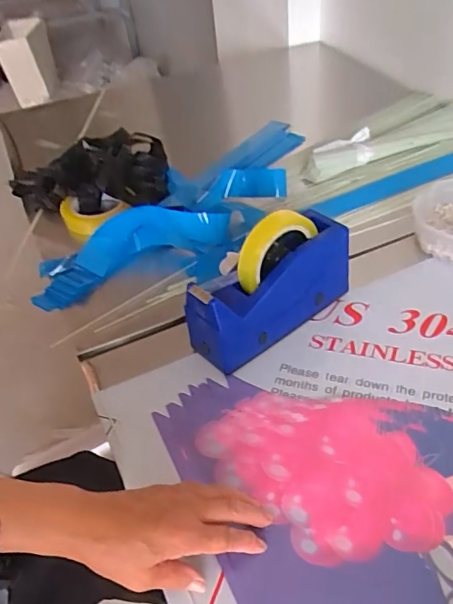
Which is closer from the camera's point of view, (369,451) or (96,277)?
(369,451)

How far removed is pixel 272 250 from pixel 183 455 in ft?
0.796

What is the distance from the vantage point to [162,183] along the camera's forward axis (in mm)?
864

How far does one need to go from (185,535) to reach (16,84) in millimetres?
2422

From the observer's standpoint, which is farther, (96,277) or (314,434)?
(96,277)

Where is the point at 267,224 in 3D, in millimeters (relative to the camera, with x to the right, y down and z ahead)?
(46, -76, 538)

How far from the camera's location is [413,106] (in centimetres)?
102.5

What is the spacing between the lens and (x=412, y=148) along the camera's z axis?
881 millimetres

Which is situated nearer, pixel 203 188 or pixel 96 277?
pixel 96 277

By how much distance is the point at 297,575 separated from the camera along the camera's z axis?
0.374 m

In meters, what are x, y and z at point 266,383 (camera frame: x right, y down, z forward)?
(0.046, 0.092, 0.543)

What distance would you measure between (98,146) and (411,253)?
1.779 feet

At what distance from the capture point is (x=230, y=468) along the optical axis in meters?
0.465

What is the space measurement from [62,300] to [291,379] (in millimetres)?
330

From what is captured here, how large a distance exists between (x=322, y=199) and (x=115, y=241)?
317 millimetres

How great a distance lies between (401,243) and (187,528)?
1.687ft

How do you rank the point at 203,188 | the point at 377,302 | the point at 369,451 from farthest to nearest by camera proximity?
the point at 203,188 > the point at 377,302 > the point at 369,451

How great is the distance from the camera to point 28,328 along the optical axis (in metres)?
1.441

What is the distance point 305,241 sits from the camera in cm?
57.1

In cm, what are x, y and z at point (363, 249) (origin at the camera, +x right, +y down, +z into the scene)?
(19.7, -7.0, 71.1)

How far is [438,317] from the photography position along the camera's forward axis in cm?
58.1

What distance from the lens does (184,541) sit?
0.355m

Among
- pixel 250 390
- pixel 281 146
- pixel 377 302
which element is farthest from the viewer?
pixel 281 146
